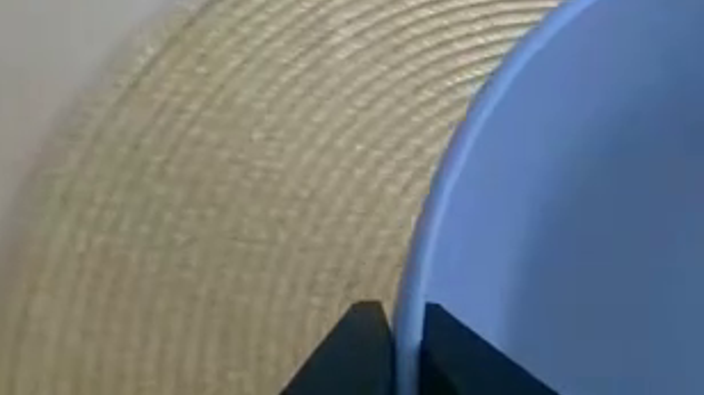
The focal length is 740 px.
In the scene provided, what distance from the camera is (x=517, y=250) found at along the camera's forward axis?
0.422 feet

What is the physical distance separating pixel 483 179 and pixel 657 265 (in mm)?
51

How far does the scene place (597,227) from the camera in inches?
5.48

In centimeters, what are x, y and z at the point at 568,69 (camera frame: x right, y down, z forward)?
(3.4, -2.0, 11.7)

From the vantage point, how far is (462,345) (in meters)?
0.089

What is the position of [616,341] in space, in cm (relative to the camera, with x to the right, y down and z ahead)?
(4.9, 2.7, 14.0)

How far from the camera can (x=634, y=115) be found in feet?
0.435

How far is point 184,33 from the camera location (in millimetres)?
215

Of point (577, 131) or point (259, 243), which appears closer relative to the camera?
point (577, 131)

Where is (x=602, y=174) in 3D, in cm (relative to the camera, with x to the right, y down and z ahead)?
(4.6, -0.4, 13.7)

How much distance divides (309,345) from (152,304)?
0.137ft

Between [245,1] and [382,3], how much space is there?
0.043 meters

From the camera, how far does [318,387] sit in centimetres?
7.7

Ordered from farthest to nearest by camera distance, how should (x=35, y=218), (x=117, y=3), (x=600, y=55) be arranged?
(x=117, y=3), (x=35, y=218), (x=600, y=55)

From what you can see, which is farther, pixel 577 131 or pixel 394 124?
pixel 394 124

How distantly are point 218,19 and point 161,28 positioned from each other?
0.017 meters

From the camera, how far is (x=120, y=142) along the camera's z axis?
199mm

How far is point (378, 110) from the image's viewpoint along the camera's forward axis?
22.2cm

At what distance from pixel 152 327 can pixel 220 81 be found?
0.072m

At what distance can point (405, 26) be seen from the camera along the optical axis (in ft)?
0.770

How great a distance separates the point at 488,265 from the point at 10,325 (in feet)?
0.391

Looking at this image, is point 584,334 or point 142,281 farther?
point 142,281

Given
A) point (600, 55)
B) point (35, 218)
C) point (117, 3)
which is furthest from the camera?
point (117, 3)
